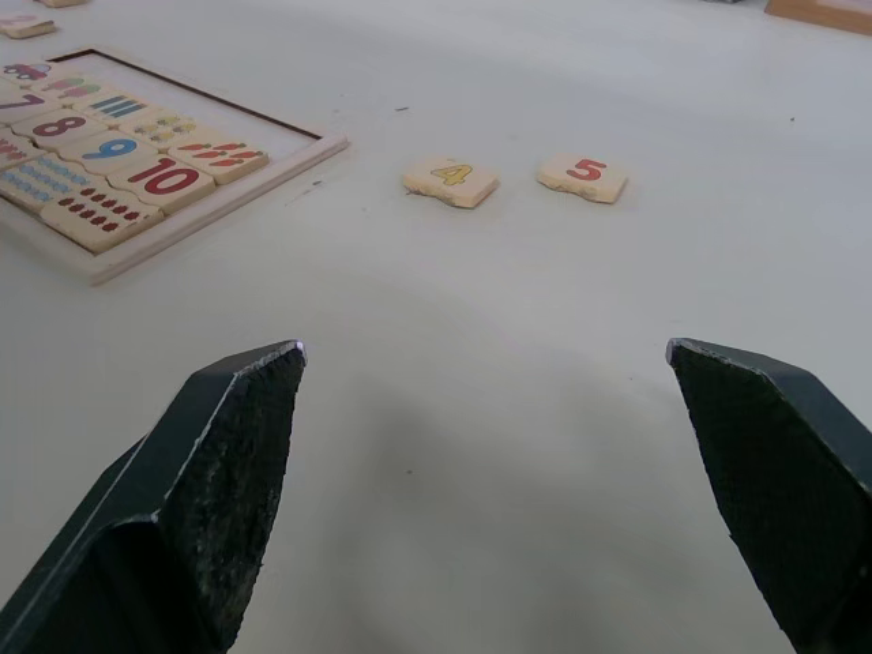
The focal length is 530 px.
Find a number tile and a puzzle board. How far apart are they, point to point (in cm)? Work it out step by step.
Number tile: pixel (570, 173), depth ≈ 24.0 cm
Puzzle board: pixel (158, 116), depth ≈ 25.7 cm
Offset in the image plane ≈ 19.9 cm
Depth offset = 25.7 - 24.0 = 1.7 cm
Straight-line distance = sqrt(offset in the image plane^2 + depth offset^2) = sqrt(19.9^2 + 1.7^2) = 20.0 cm
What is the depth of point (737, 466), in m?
0.08
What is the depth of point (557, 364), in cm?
15.8
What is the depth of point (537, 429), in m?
0.14
